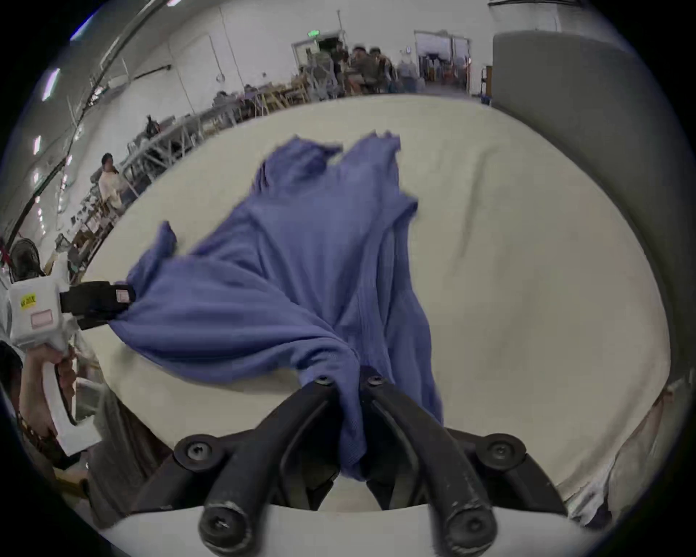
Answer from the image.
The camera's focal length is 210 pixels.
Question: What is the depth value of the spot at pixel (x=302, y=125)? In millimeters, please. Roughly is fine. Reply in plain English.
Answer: From the look of it, the spot at pixel (x=302, y=125) is 569 mm from the camera.

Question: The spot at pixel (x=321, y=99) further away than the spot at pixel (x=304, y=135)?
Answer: yes

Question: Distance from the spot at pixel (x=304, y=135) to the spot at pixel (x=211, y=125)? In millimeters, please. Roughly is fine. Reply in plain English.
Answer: The spot at pixel (x=211, y=125) and the spot at pixel (x=304, y=135) are 5702 mm apart.

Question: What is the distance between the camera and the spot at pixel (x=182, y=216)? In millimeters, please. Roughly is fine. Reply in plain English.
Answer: The spot at pixel (x=182, y=216) sits 339 mm from the camera.

